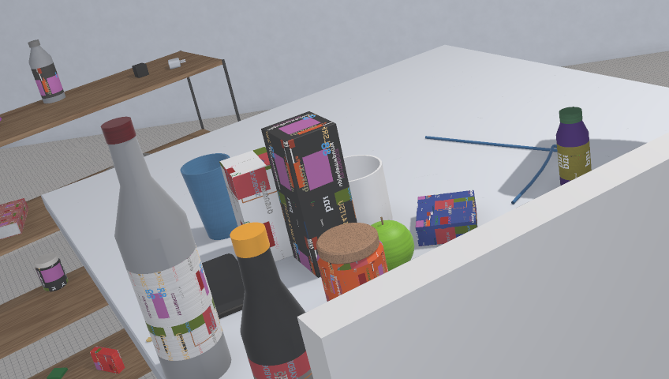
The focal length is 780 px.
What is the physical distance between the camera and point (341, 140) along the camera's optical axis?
4.745ft

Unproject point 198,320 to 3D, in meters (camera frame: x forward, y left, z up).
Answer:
(0.829, 0.144, -0.139)

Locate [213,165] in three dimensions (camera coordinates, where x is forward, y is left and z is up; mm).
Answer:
(1186, 184, 37)

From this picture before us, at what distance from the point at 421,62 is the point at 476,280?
150.5 centimetres

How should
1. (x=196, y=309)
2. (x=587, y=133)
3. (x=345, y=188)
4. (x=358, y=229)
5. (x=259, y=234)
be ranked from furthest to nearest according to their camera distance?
(x=587, y=133) → (x=345, y=188) → (x=358, y=229) → (x=196, y=309) → (x=259, y=234)

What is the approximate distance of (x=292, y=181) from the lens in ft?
3.160

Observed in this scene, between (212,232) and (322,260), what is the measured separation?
33.4 centimetres

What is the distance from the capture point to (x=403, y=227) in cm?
97.7

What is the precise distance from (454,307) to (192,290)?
535 mm

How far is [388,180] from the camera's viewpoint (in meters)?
1.244

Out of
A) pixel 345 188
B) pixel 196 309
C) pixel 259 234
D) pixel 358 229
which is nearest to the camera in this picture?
pixel 259 234

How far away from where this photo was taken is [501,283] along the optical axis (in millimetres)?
333

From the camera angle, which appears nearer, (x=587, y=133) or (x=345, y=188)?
(x=345, y=188)

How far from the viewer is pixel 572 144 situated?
106.1 cm

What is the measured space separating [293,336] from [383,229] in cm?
32.5

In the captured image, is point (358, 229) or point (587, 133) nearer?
point (358, 229)

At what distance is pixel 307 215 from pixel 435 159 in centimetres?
37.0

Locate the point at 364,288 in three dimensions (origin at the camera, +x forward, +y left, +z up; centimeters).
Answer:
(31.8, -1.2, -4.0)

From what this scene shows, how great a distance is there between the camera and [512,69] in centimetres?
161.7

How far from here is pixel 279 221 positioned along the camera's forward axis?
41.65 inches

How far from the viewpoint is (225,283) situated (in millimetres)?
1035

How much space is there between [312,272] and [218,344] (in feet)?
0.672
